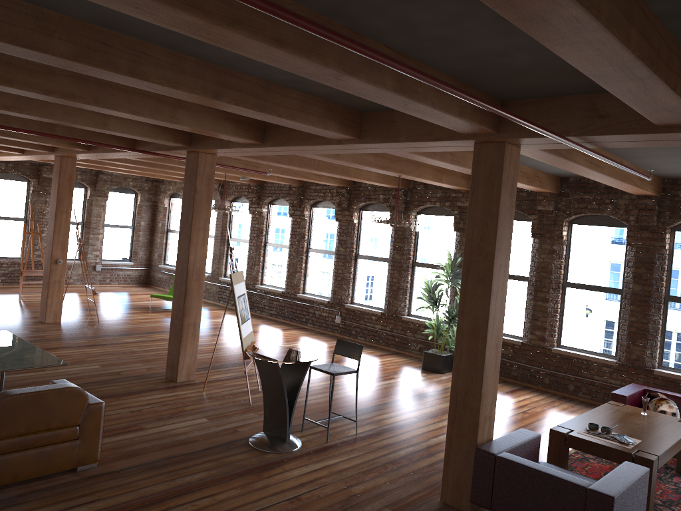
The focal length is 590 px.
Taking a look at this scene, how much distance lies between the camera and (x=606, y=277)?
9004 mm

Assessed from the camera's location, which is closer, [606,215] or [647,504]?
[647,504]

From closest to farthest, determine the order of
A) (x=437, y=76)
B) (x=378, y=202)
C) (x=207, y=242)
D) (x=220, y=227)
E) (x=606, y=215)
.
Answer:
(x=437, y=76) < (x=207, y=242) < (x=606, y=215) < (x=378, y=202) < (x=220, y=227)

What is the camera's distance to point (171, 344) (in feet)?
26.1

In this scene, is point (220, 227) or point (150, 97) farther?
point (220, 227)

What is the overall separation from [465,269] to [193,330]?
435cm

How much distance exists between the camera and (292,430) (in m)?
6.42

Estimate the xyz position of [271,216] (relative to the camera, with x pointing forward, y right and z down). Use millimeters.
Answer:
(14320, -1689, -284)

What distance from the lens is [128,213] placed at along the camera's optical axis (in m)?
17.2

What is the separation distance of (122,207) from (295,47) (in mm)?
15199

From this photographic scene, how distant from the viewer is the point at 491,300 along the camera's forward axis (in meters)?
4.87

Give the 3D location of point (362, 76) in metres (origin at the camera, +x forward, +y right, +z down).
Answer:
(3.49, 0.13, -0.90)

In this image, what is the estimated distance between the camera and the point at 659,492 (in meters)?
5.65

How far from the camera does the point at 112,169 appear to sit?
14549 millimetres

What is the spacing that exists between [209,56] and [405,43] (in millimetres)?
1512

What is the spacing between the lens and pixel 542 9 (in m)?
2.20

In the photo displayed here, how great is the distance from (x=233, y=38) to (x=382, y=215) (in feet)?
19.1

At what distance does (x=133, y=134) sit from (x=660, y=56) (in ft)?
19.3

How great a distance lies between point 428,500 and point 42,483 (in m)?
3.16

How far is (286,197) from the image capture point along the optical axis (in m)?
13.6

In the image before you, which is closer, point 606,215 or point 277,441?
point 277,441

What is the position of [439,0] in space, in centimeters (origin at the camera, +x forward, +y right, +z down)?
(286, 48, -111)

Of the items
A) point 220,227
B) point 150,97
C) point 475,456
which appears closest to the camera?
point 475,456
